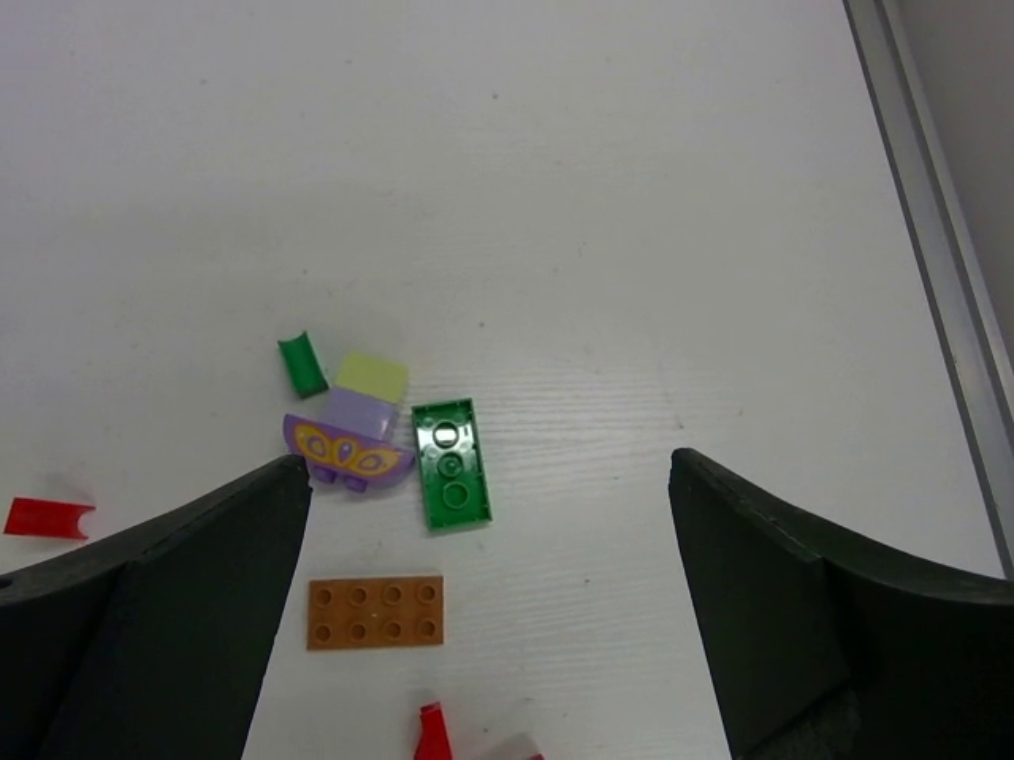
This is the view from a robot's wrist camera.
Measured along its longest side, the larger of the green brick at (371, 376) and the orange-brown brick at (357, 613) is the orange-brown brick.
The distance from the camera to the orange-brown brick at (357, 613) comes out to 29.2 cm.
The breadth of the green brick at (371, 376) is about 1.9 cm.
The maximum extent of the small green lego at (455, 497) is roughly 6.4 cm.
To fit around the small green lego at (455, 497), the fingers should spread 3.1 cm.
